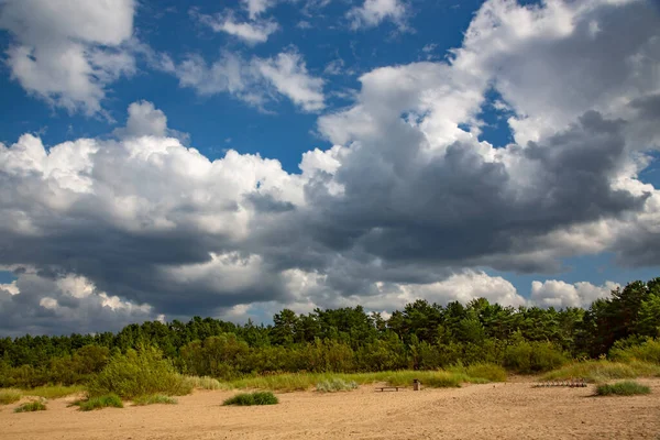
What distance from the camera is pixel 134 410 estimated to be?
19266mm

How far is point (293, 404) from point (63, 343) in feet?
233

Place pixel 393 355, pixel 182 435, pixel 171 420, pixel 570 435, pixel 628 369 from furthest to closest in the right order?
pixel 393 355
pixel 628 369
pixel 171 420
pixel 182 435
pixel 570 435

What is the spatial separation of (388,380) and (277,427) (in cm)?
1583

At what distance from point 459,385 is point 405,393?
11.1 feet

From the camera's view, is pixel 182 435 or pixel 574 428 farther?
pixel 182 435

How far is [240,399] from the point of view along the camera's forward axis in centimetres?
2070

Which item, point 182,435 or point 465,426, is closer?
point 465,426

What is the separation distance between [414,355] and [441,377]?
48.0ft

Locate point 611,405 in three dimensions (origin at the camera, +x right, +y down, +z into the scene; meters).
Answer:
(6.34, 4.18, 12.04)

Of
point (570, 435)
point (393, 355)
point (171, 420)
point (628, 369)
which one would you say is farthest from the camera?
point (393, 355)

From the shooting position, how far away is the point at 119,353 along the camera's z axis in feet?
83.0

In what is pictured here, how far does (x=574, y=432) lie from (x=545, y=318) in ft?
183

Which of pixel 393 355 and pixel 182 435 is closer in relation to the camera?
pixel 182 435

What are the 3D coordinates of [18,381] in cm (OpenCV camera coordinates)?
(-2976, 1538, 5091)

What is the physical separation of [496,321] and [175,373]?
36751mm

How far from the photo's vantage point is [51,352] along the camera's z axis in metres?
73.5

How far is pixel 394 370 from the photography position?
39.2 m

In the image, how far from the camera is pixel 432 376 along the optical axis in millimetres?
25219

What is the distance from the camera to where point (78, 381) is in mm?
48344

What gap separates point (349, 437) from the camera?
33.0ft

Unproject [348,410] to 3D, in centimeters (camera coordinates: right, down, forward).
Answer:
(55, 577, 1614)

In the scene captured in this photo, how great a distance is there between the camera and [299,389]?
27.5 metres
